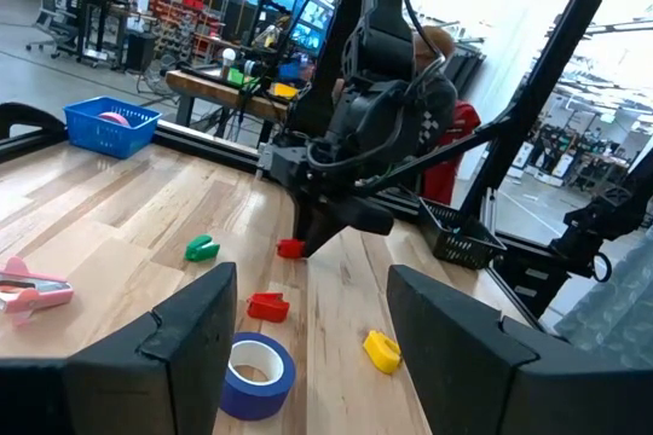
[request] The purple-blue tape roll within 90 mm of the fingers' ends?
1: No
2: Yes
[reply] 1
